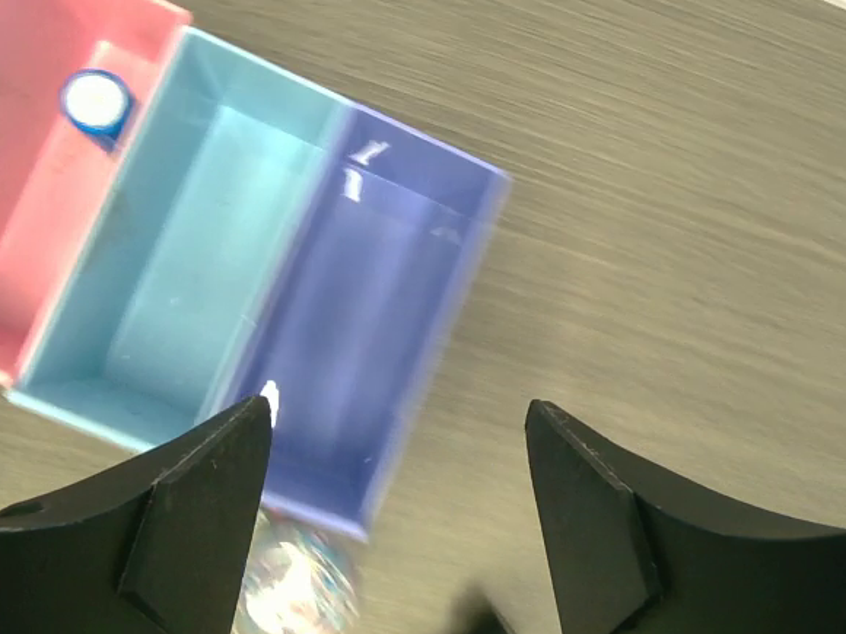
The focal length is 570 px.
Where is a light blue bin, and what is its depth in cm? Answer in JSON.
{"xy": [162, 300], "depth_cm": 29.6}
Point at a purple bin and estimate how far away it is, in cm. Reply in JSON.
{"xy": [350, 333], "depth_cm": 30.6}
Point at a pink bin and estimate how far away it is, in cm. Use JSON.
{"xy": [22, 179], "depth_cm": 28.8}
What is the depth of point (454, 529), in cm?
31.1
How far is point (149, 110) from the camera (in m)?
0.236
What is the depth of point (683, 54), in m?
0.333
